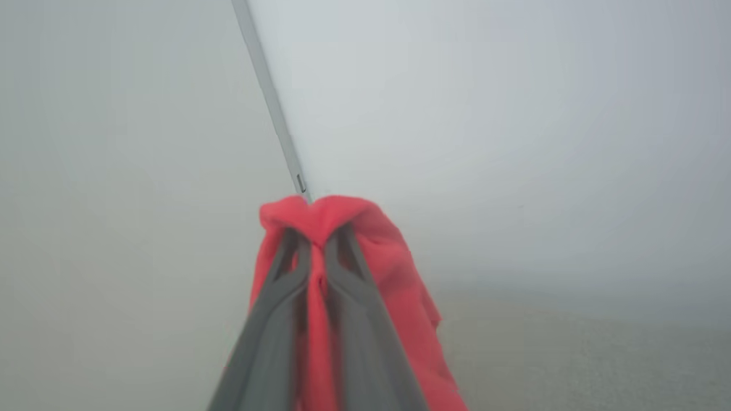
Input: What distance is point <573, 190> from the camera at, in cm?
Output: approx. 47.9 cm
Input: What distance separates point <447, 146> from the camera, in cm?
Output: approx. 51.4 cm
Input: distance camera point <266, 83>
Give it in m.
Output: approx. 0.549 m
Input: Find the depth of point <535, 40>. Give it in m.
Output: approx. 0.406 m
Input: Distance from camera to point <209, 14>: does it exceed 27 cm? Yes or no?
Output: yes
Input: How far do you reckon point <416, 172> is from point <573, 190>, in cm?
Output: approx. 20.9 cm
